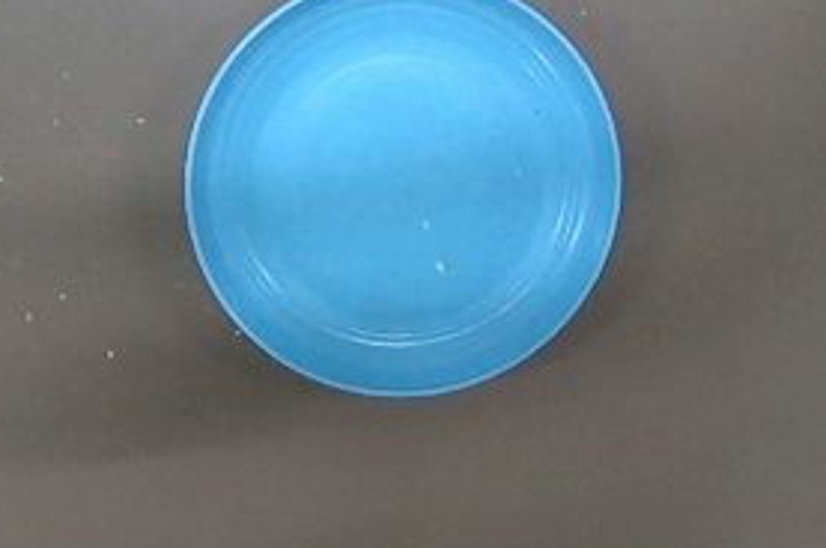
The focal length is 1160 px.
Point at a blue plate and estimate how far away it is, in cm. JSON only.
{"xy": [404, 156], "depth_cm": 53.8}
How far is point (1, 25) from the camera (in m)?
0.529
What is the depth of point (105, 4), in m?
0.529
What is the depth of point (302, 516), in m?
0.577
